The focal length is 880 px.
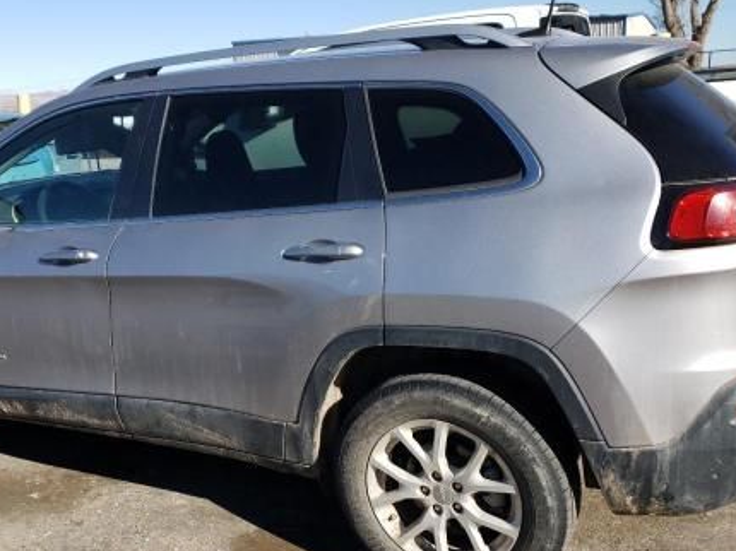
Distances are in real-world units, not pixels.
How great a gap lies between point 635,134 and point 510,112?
374mm

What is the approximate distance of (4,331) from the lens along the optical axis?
3603mm

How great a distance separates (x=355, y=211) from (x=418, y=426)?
2.40ft

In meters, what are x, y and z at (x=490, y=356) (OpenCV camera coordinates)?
(0.39, 0.26, 2.83)

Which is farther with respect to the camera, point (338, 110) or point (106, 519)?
point (106, 519)

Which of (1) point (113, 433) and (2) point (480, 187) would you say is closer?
(2) point (480, 187)

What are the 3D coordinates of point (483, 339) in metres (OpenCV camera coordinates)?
(0.35, 0.19, 2.69)

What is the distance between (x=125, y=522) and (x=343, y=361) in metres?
1.33

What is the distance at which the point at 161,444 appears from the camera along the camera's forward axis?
3423mm

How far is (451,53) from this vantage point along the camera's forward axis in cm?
291

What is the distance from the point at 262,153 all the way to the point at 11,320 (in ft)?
4.33

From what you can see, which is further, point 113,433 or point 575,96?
point 113,433

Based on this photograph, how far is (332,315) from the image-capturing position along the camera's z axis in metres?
2.87

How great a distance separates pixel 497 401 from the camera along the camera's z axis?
2.75 m

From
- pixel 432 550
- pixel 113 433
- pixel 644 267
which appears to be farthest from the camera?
pixel 113 433

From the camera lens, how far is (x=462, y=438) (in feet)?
9.40

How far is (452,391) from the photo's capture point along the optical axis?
2.78 metres

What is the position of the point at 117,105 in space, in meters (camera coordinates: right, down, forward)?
(-1.00, -0.68, 3.48)

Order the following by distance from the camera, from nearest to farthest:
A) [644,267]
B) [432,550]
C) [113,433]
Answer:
[644,267], [432,550], [113,433]

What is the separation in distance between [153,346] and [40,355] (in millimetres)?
606

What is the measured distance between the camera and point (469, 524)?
9.41 feet

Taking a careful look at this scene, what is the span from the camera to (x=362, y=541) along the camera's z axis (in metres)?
3.05

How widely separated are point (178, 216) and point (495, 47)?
1276 millimetres
